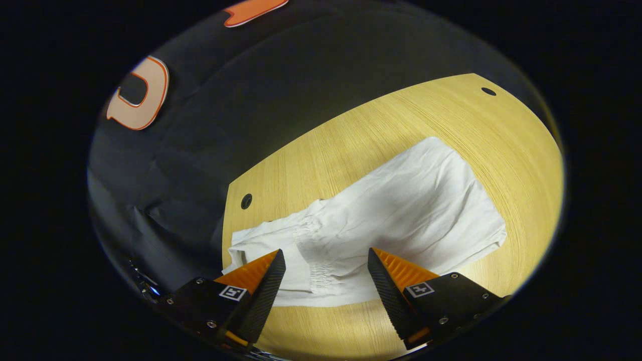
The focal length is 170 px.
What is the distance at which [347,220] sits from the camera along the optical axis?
0.749ft

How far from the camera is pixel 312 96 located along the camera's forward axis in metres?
0.389

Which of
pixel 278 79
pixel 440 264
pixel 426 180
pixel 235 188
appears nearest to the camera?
pixel 440 264

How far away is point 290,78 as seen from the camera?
0.325 metres

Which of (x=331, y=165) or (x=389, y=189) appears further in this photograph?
(x=331, y=165)

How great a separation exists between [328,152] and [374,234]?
259 mm

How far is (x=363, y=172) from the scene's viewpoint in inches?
11.94

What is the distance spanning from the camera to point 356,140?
36.2cm

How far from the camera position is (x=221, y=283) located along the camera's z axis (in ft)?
0.238

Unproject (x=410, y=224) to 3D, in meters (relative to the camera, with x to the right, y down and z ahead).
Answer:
(0.114, 0.058, 0.179)

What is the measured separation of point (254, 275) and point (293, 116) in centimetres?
46.1

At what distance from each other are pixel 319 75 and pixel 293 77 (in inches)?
2.80

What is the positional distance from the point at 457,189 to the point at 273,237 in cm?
33.1

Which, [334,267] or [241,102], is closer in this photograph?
[334,267]

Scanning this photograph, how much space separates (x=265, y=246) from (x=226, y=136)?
1.287 ft

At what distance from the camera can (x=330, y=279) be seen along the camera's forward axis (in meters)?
0.205

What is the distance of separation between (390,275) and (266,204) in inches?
14.80

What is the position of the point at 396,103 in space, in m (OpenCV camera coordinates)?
(0.208, -0.254, 0.357)

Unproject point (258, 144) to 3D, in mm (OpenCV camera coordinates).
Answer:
(-214, -153, 492)

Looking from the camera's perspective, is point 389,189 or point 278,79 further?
point 278,79

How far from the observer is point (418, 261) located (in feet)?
0.497

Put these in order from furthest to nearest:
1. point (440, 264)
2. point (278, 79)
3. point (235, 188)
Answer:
1. point (235, 188)
2. point (278, 79)
3. point (440, 264)

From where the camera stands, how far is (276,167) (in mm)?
480
